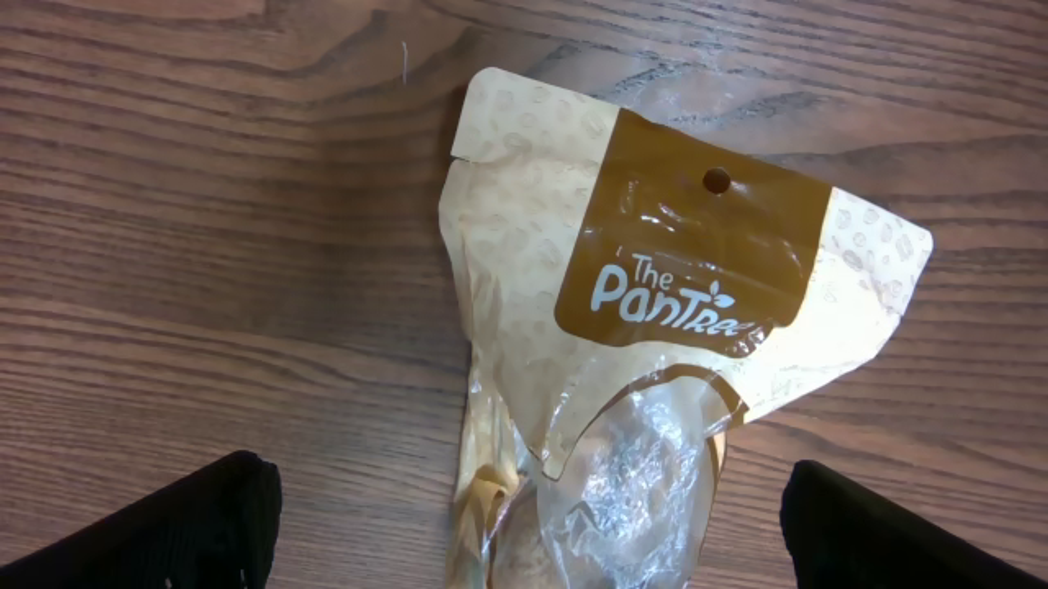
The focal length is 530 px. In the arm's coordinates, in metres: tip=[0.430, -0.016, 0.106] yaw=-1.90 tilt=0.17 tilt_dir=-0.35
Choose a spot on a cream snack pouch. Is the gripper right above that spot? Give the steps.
Cream snack pouch: pixel (685, 280)
Spot straight below the gripper: (522, 351)
Error right in the picture ≈ 0.045 m
Error up in the picture ≈ 0.022 m
Picture right, in the arm's axes = (cos(yaw), sin(yaw)) = (cos(-1.90), sin(-1.90)) = (-0.323, -0.946)
Picture up, in the arm's axes = (-sin(yaw), cos(yaw)) = (0.946, -0.323)
Move = error right * picture right + error up * picture up = 0.045 * (-0.323, -0.946) + 0.022 * (0.946, -0.323) = (0.006, -0.050) m
Goal = tip + move = (0.430, -0.016) + (0.006, -0.050) = (0.436, -0.066) m
Distance to move = sqrt(0.006^2 + (-0.050)^2) = 0.050 m
Lined up (within 0.02 m)? 0.050 >= 0.02, so no
